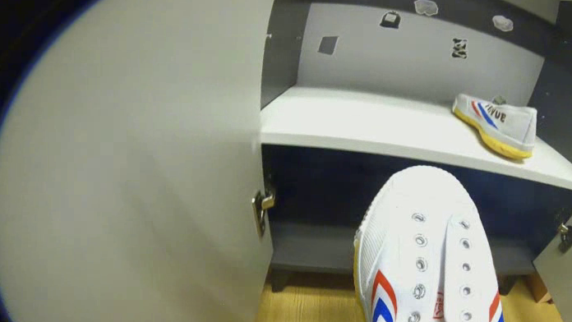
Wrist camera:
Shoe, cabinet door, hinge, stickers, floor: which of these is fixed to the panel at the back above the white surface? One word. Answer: Stickers
What's the distance to the white shoe at <426, 264> from the camera position? Answer: around 11.0 centimetres
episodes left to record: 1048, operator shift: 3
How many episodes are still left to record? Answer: There are 1048 episodes left to record.
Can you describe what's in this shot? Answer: An open cabinet with a pale door and dark interior, one sneaker on its white top, another sneaker close to the camera, and stickers on the panel behind.
Depth estimate for the spot at <334, 65>, please. Answer: around 42.1 centimetres
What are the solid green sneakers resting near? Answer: The sneakers are actually white with red and blue stripes, and they're by an open cabinet.
which one is more distant the spot at <314, 133> or the spot at <472, 82> Answer: the spot at <472, 82>
Say the depth of the spot at <376, 301>. Answer: around 10.0 centimetres
